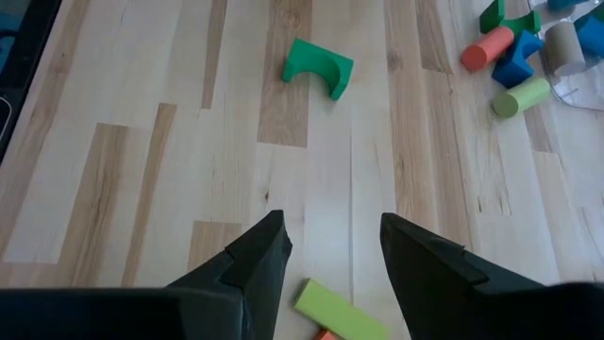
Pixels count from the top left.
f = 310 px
If a banner gradually covered the image from the bottom up, which of the lime-green bar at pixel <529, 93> or the small green block at pixel <527, 23> would be hidden first?
The lime-green bar
Which half of the picture would contain the lime-green bar, left or right, after a flip that keeps the left and right edges where they are?
Right
